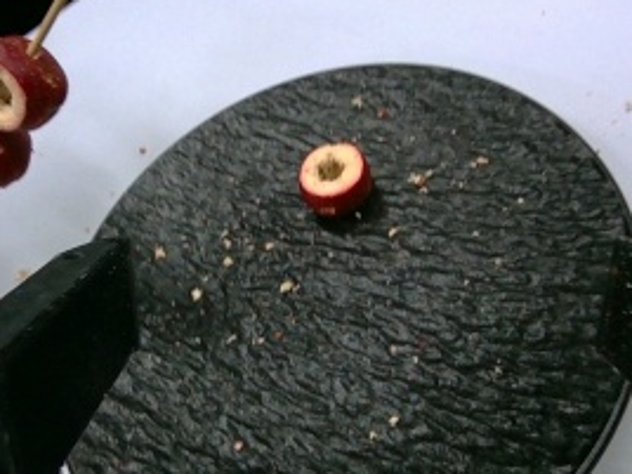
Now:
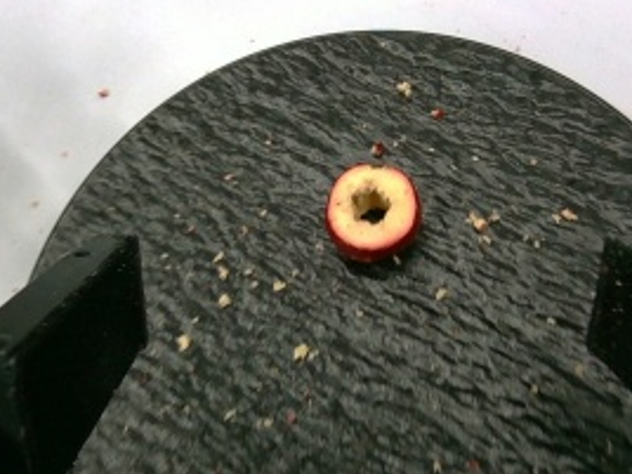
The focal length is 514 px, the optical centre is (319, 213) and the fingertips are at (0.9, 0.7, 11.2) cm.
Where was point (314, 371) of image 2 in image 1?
[296, 301]
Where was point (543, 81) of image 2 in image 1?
[455, 79]
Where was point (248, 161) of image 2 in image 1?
[246, 167]
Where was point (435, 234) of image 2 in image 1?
[386, 194]
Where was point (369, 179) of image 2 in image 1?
[329, 153]
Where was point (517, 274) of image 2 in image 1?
[449, 209]
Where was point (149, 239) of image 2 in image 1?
[171, 227]
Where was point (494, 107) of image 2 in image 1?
[422, 103]
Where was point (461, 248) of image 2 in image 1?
[406, 200]
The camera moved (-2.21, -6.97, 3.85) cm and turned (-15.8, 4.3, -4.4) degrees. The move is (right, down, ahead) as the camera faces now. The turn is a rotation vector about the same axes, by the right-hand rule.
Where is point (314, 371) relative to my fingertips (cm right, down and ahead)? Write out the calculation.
Same point in image 1: (296, 301)
Lens distortion: small
Without the rotation = (296, 301) rotated by (15.8, -4.3, 4.4) degrees = (256, 155)
Disparity in y = 155 - 371 = -216 px
Pixels from centre = 155 - 213 = -58 px
Depth = (focal length · move down - pixels from centre · move ahead) / disparity = (514 · (-6.97) - (-58) · 3.85) / (-216) = (-3582.58 - (-223.3)) / (-216) = -3359.28 / (-216) = 15.6 cm
Right of the camera = (x - centre x) · depth / focal length = (314 - 319) · 15.6 / 514 = -0.2 cm
Down from the camera = (y - centre y) · depth / focal length = (371 - 213) · 15.6 / 514 = 4.8 cm
Offset = (right, down, depth) - fingertips = (-0.2, 4.8, 15.6) - (0.9, 0.7, 11.2) = (-1.1, 4.1, 4.4) cm
Would closing now pinch that exact spot? no
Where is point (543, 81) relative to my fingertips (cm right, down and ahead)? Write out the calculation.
Same point in image 1: (455, 79)
Lens distortion: small
Without the rotation = (455, 79) rotated by (15.8, -4.3, 4.4) degrees = (444, -73)
Disparity in y = -73 - 81 = -154 px
Pixels from centre = -73 - 213 = -286 px
Depth = (focal length · move down - pixels from centre · move ahead) / disparity = (514 · (-6.97) - (-286) · 3.85) / (-154) = (-3582.58 - (-1101.1)) / (-154) = -2481.48 / (-154) = 16.1 cm
Right of the camera = (x - centre x) · depth / focal length = (543 - 319) · 16.1 / 514 = 7.0 cm
Down from the camera = (y - centre y) · depth / focal length = (81 - 213) · 16.1 / 514 = -4.1 cm
Offset = (right, down, depth) - fingertips = (7.0, -4.1, 16.1) - (0.9, 0.7, 11.2) = (6.1, -4.8, 4.9) cm
Would closing now pinch that exact spot? no
